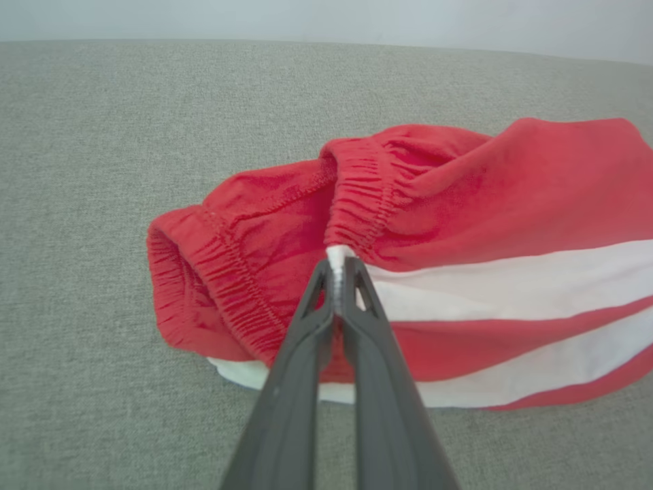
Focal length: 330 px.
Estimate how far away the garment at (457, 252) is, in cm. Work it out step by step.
Actual span: about 13.4 cm
Edge pixels: (451, 127), (465, 406)
Span in pixels = sqrt((465 - 451)^2 + (406 - 127)^2) = 279 px
Depth = focal length * actual span / span in pixels = 330 * 13.4 / 279 = 15.8 cm
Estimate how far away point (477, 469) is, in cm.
14.4
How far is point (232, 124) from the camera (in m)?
0.224
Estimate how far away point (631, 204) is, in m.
0.182
